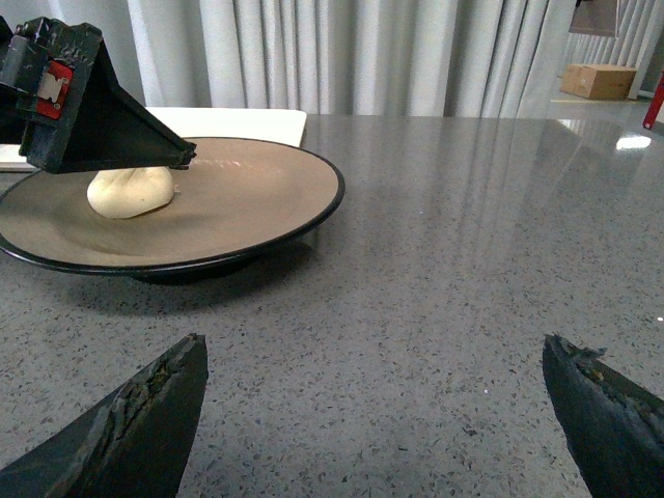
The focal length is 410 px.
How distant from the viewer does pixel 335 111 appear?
28.07 inches

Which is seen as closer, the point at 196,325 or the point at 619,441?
the point at 619,441

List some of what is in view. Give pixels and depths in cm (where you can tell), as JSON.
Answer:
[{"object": "cardboard box", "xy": [599, 80]}, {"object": "grey speckled table", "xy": [466, 259], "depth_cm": 30.0}]

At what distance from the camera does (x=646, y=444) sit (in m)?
0.070

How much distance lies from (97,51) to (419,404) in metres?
0.220

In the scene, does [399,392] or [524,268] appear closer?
[399,392]

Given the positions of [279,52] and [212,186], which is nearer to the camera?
[212,186]

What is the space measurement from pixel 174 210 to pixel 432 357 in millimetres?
210

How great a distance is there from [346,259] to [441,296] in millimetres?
73

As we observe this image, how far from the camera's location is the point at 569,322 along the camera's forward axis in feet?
0.786

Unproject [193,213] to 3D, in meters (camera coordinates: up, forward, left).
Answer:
(0.030, 0.304, 0.102)

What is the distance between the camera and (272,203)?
31.6 centimetres

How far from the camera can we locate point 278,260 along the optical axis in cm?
29.3

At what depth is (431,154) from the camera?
20.58 inches

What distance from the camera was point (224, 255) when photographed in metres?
0.204

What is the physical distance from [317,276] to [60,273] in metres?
0.173

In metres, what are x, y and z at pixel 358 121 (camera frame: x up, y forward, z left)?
(0.213, 0.664, -0.042)

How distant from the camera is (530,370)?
0.675 feet
